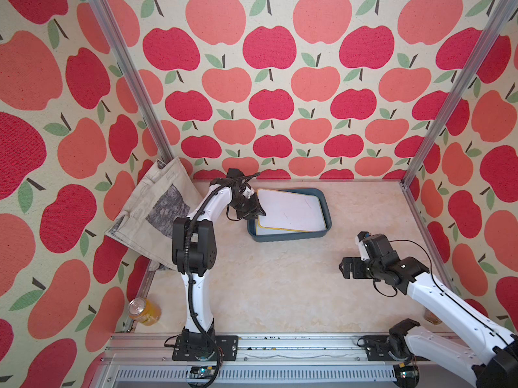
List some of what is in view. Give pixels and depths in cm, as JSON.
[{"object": "beige printed tote bag", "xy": [171, 196], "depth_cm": 90.6}, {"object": "orange drink can", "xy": [148, 312], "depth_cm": 74.1}]
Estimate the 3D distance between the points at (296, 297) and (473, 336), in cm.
52.8
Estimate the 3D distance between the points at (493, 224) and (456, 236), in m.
0.173
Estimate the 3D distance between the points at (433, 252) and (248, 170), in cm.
93.1
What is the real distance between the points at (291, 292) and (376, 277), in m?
0.332
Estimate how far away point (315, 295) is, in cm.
86.6
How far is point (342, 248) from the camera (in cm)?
98.6
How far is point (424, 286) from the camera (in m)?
0.526
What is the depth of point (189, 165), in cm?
119.2
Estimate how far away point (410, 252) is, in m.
0.974
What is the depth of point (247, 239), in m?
1.001
